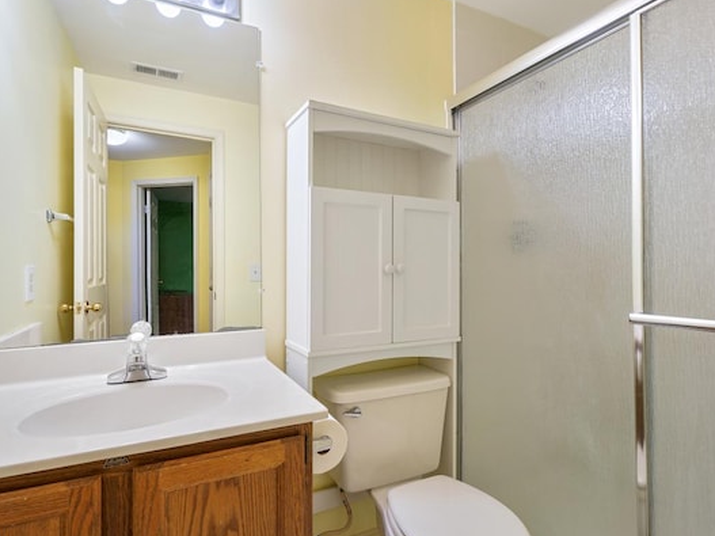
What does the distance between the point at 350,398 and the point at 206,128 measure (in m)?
1.03

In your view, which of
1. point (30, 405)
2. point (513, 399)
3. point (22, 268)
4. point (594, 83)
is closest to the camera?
point (30, 405)

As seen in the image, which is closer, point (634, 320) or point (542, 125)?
point (634, 320)

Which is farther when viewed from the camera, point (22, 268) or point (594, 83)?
point (594, 83)

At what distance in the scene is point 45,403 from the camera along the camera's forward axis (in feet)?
2.84

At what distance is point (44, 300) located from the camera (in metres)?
1.06

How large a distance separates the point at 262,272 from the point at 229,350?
29 cm

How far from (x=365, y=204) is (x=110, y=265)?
0.84 meters

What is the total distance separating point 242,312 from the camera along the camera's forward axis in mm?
1322

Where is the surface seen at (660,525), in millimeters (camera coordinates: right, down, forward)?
(829, 710, 1090)

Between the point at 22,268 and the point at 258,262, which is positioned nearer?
the point at 22,268

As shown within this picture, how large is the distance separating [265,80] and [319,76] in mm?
222

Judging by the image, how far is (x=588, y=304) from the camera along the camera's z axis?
1245 mm

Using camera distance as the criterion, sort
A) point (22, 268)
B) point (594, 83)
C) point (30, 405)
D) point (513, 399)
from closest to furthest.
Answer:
point (30, 405) → point (22, 268) → point (594, 83) → point (513, 399)

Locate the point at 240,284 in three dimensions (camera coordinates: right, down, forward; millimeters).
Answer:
(-411, 58, 1333)

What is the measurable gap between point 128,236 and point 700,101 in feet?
5.29

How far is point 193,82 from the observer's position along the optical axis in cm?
127

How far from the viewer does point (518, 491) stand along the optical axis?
57.2 inches

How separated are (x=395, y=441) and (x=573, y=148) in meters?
1.15

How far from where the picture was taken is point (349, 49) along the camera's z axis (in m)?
1.55

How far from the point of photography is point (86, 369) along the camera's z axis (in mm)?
1064

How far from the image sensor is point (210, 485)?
0.74 meters

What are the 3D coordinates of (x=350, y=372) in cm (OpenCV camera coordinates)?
(-3, 41, 150)
